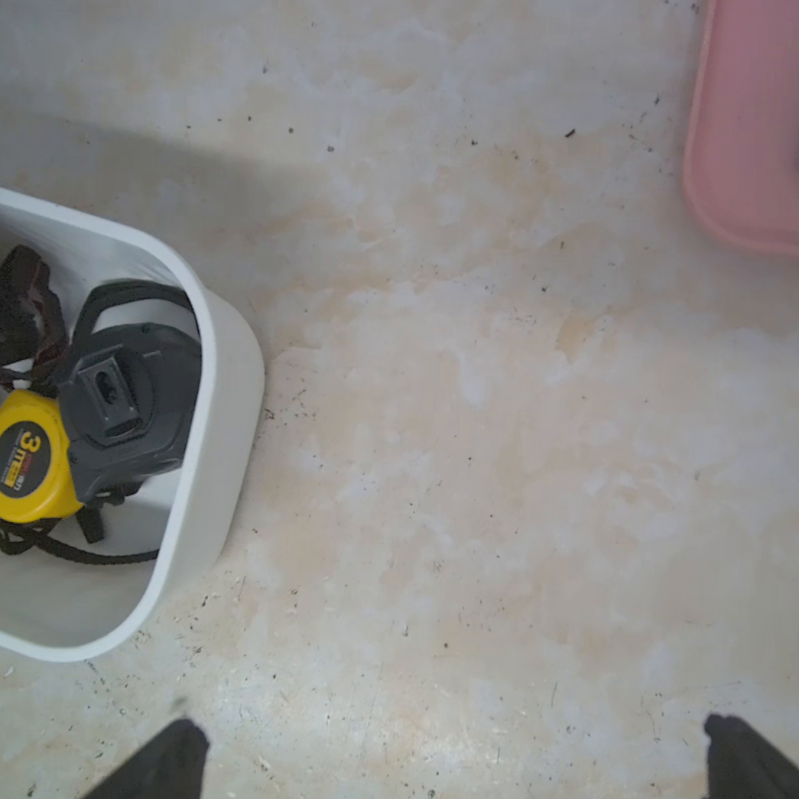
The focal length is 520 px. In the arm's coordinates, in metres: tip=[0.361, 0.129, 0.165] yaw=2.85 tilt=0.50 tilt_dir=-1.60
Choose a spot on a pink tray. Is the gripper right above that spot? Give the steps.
Pink tray: at (771, 210)
Spot straight below the gripper: (505, 554)
Error right in the picture: about 0.117 m
Error up in the picture: about 0.148 m
Picture right, in the arm's axes = (cos(yaw), sin(yaw)) = (cos(2.85), sin(2.85)) = (-0.958, 0.287)
Picture up, in the arm's axes = (-sin(yaw), cos(yaw)) = (-0.287, -0.958)
Move = error right * picture right + error up * picture up = 0.117 * (-0.958, 0.287) + 0.148 * (-0.287, -0.958) = (-0.155, -0.108) m
Target = tip + move = (0.361, 0.129) + (-0.155, -0.108) = (0.206, 0.021) m
Length of the move = sqrt((-0.155)^2 + (-0.108)^2) = 0.189 m
Lined up (within 0.02 m)? 0.189 >= 0.02, so no
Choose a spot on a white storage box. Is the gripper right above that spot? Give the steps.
White storage box: at (58, 608)
Spot straight below the gripper: (505, 554)
Error right in the picture: about -0.193 m
Error up in the picture: about -0.020 m
Picture right, in the arm's axes = (cos(yaw), sin(yaw)) = (cos(2.85), sin(2.85)) = (-0.958, 0.287)
Picture up, in the arm's axes = (-sin(yaw), cos(yaw)) = (-0.287, -0.958)
Move = error right * picture right + error up * picture up = -0.193 * (-0.958, 0.287) + (-0.020) * (-0.287, -0.958) = (0.191, -0.036) m
Target = tip + move = (0.361, 0.129) + (0.191, -0.036) = (0.552, 0.093) m
Length of the move = sqrt(0.191^2 + (-0.036)^2) = 0.194 m
Lined up (within 0.02 m)? 0.194 >= 0.02, so no
